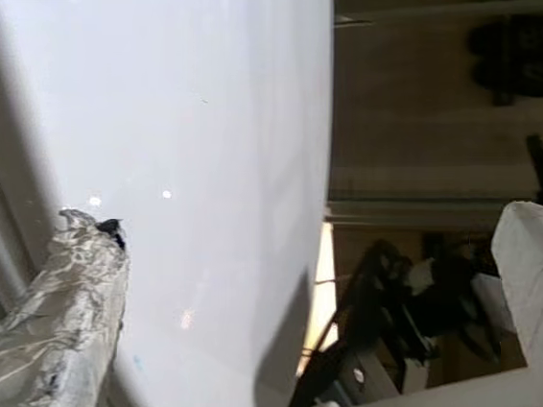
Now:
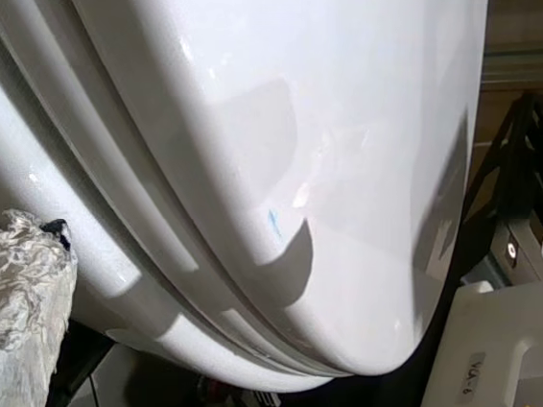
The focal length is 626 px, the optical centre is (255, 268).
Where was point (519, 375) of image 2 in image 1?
out of view
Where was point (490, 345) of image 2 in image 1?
out of view
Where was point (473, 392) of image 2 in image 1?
out of view
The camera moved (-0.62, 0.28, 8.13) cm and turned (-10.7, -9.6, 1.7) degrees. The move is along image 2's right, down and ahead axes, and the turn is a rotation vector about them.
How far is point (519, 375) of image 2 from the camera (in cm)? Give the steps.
In image 1: out of view, so can't triangulate
Depth by eye: about 36.0 cm
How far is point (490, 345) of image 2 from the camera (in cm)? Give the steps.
In image 1: out of view, so can't triangulate
Depth by eye: about 37.1 cm
